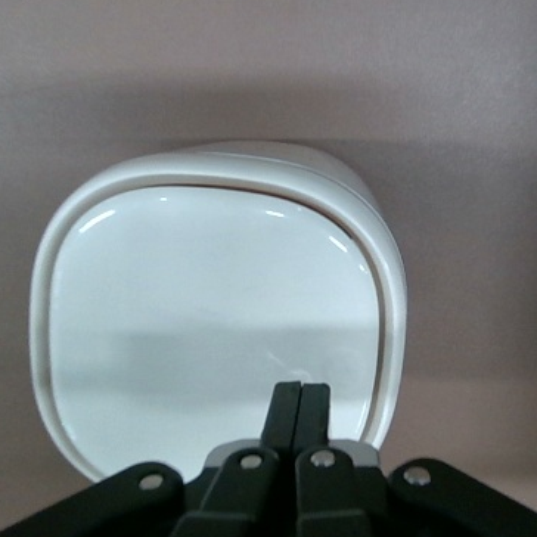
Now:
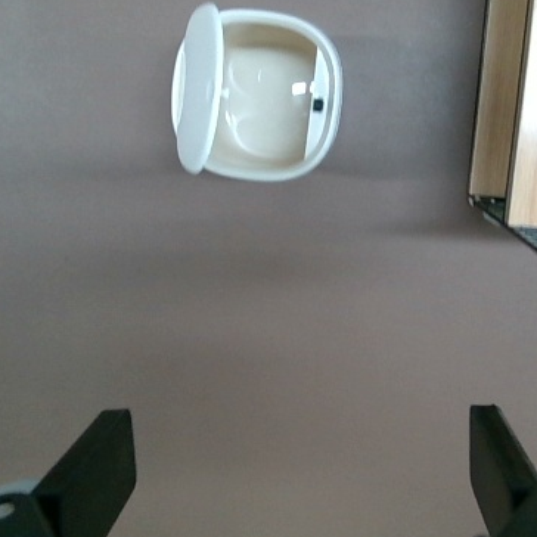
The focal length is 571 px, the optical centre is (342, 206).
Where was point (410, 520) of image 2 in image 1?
out of view
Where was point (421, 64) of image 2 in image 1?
[512, 206]
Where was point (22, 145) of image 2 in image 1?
out of view
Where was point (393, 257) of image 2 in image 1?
hidden
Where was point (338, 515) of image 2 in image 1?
out of view
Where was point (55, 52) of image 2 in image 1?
out of view
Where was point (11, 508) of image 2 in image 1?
on the gripper
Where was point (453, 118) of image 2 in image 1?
out of view
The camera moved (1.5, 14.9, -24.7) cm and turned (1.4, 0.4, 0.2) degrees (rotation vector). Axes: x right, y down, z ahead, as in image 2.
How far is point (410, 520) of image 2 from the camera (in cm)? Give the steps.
Same point in image 1: out of view, so can't triangulate
Estimated depth ≈ 64.8 cm
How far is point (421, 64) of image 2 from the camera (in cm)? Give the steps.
Same point in image 1: (512, 206)
Lens distortion: small
Corrected for the turn = (512, 206) rotated by (-1.4, -0.4, -0.2) degrees = (508, 219)
Disparity in y = 219 − 64 = 155 px
Pixels from centre = 219 − 206 = 13 px
Depth = (focal length × move down − pixels from centre × move ahead) ÷ disparity = (571 × 14.9 − 13 × (-24.7)) ÷ 155 = (8507.9 − (-321.1)) ÷ 155 = 8829 ÷ 155 = 57.0 cm
